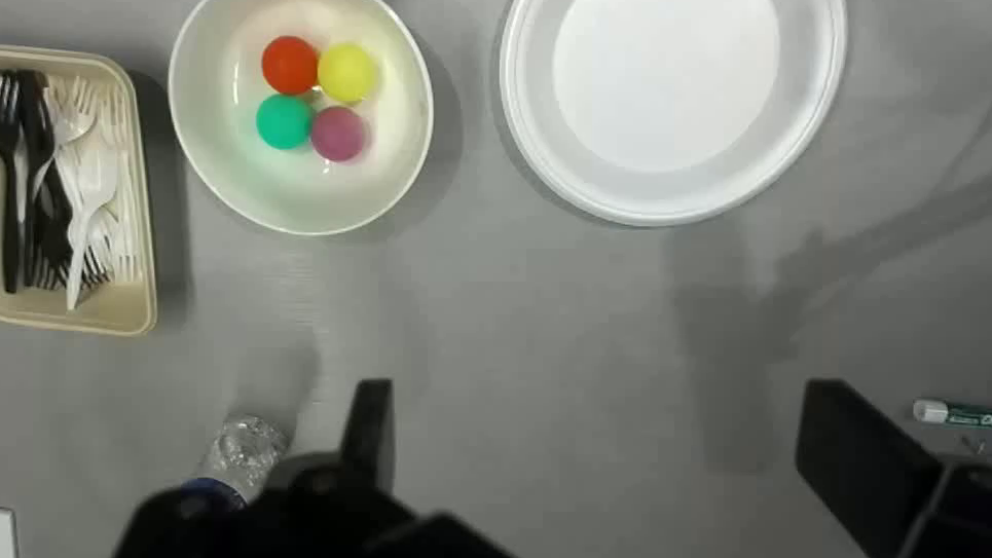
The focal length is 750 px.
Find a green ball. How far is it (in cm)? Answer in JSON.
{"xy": [285, 121], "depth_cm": 52.9}
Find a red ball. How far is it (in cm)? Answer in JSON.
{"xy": [289, 65], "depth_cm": 51.5}
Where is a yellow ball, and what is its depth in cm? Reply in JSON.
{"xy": [347, 72], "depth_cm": 51.2}
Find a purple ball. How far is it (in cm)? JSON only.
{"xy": [341, 134], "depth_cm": 53.1}
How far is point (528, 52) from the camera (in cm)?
52.4
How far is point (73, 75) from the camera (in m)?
0.563
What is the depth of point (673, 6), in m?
0.514
